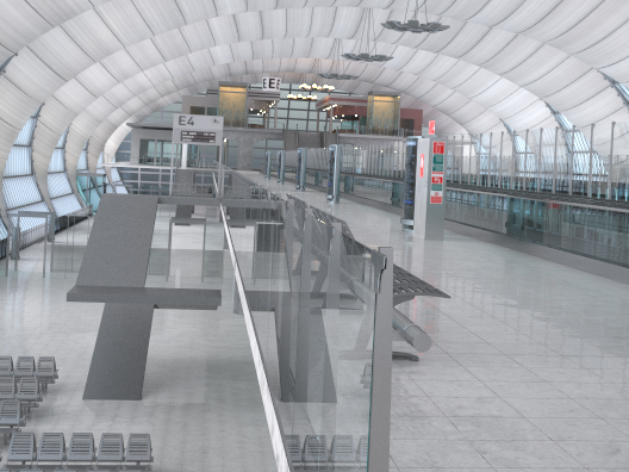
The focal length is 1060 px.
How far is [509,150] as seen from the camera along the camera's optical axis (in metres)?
23.4

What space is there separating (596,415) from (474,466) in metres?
1.33

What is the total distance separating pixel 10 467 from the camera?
20.1 metres

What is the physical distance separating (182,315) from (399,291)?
118 feet

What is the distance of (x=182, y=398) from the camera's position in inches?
1101

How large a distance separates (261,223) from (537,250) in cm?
907

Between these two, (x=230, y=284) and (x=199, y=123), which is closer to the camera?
(x=199, y=123)

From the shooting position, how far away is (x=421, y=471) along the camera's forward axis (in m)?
4.47

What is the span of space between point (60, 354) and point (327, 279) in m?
31.0

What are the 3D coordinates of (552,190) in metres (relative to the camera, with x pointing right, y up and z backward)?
(4.64, 0.89, -20.38)

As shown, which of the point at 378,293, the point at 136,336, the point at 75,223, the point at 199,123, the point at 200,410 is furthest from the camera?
the point at 75,223

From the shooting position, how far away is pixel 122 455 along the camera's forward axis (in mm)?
20736

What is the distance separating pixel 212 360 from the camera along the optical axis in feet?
109

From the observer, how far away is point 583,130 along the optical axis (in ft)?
61.4

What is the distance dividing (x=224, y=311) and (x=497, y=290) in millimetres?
33153

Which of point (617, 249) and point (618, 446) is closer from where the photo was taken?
point (618, 446)

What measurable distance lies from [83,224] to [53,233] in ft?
4.96

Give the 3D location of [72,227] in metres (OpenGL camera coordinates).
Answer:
(-11.82, 0.49, -52.78)

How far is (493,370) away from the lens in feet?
22.2

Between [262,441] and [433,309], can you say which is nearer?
[433,309]

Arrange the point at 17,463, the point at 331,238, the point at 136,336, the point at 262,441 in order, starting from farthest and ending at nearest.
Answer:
the point at 136,336 → the point at 262,441 → the point at 17,463 → the point at 331,238

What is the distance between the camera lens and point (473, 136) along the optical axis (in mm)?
26715

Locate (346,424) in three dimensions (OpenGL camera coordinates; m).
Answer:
(0.09, -0.50, -2.88)
